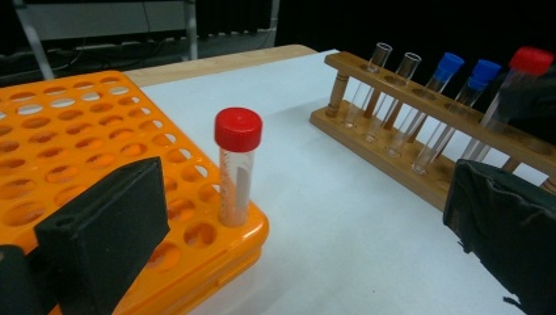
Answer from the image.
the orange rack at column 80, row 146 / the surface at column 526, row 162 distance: 323mm.
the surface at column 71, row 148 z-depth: 196mm.
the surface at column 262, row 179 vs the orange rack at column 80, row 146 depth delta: 63mm.
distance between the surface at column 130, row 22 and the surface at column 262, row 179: 1599mm.
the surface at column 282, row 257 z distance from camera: 208mm.
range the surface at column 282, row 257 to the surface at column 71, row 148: 167mm.
